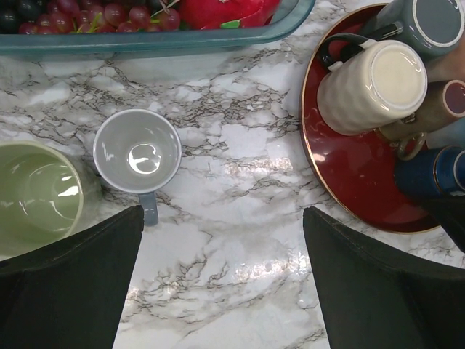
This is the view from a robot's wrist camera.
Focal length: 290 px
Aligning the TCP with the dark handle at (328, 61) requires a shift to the right.
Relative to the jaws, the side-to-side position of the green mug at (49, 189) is 181 mm left.
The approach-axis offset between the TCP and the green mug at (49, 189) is 93 mm.
